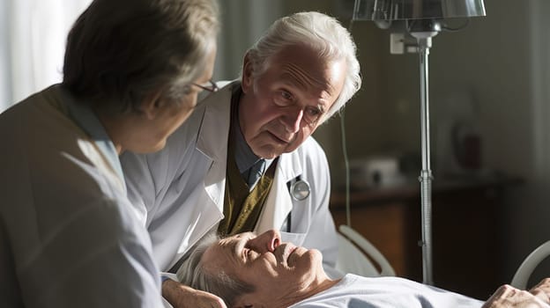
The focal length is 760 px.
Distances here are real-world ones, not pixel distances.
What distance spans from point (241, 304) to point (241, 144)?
438 millimetres

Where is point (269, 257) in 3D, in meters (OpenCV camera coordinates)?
(-0.01, 0.25, 1.86)

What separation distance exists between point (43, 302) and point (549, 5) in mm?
2547

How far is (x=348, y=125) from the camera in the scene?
385 centimetres

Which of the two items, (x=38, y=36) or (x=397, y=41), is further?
(x=38, y=36)

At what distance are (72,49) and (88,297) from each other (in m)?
0.39

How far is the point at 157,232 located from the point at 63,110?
86 cm

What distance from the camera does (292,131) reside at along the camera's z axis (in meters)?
1.88

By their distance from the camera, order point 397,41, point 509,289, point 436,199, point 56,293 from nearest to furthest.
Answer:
point 56,293
point 509,289
point 397,41
point 436,199

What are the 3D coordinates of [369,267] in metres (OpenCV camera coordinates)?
(0.30, 0.36, 2.38)

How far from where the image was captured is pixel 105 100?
46.3 inches

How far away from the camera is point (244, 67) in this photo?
6.49ft

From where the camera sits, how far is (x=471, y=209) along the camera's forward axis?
3.41 m

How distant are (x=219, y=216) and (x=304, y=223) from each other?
1.14 feet

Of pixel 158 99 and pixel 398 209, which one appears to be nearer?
pixel 158 99

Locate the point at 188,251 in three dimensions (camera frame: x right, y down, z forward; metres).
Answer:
(-0.24, 0.27, 2.08)

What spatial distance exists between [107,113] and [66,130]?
0.07 metres

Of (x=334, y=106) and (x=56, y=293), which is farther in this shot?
(x=334, y=106)

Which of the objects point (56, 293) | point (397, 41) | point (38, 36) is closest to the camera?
point (56, 293)

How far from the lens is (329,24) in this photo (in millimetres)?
1985

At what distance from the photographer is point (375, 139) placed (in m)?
3.92

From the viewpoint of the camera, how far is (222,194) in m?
2.02

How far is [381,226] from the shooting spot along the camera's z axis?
131 inches
